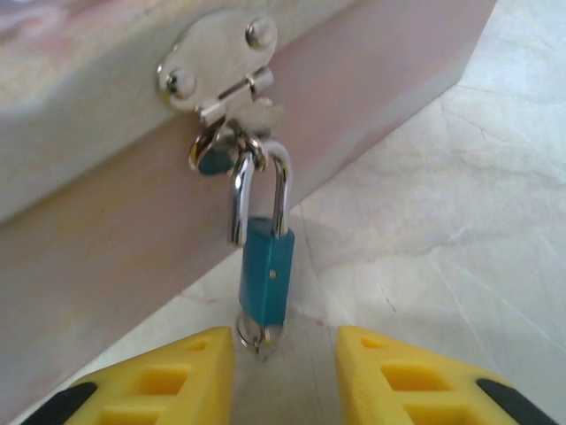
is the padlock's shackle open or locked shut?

it's open

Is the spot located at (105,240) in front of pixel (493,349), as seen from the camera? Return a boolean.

true

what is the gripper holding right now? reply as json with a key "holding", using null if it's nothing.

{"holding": null}

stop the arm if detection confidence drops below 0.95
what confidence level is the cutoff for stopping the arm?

0.95

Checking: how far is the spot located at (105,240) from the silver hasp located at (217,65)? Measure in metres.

roughly 0.045 m

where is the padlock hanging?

it's hanging from the metal latch on the front of the pinkish box.

